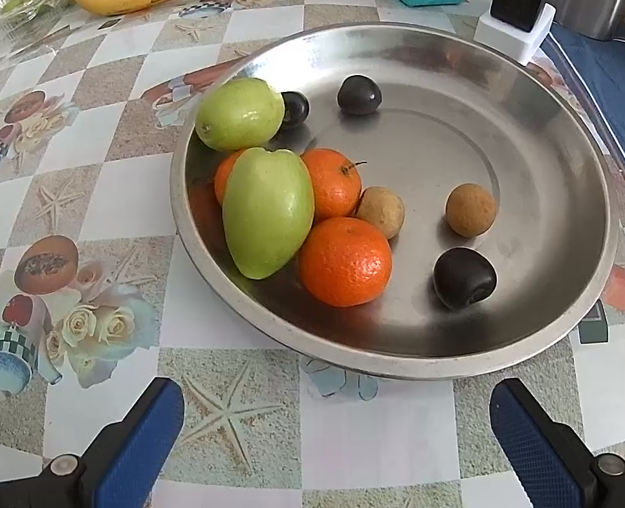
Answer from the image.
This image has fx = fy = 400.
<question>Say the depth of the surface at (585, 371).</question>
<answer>Around 15.2 centimetres.</answer>
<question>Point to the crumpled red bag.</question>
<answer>I can't answer that: there isn't a crumpled red bag in the photo.</answer>
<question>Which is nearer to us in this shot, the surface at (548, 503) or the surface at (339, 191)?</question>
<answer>The nearer one is the surface at (548, 503).</answer>
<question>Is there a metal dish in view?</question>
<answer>Yes</answer>
